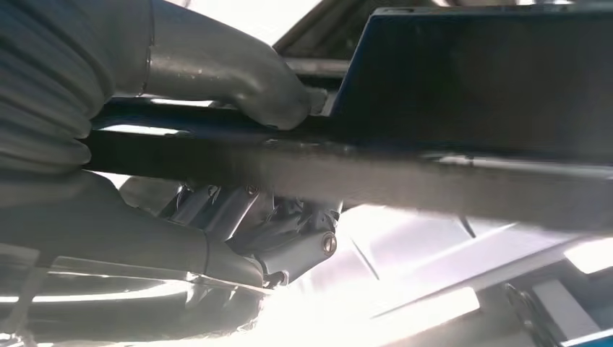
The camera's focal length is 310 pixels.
1. Pixel column 337, row 50 — depth, in centimetres? Reply in plain English.
The z-distance from the camera to pixel column 337, row 50 is 65.2cm.
2. What's the camera's distance to pixel column 311, row 46, in centimetres? Reply in plain English.
The depth of pixel column 311, row 46 is 64.4cm.
3. I need the actual distance from pixel column 337, row 50 to pixel column 311, row 46, not the on-screen one. (Unit: centimetres) Reply in plain English.
The actual distance between pixel column 337, row 50 and pixel column 311, row 46 is close to 5.6cm.
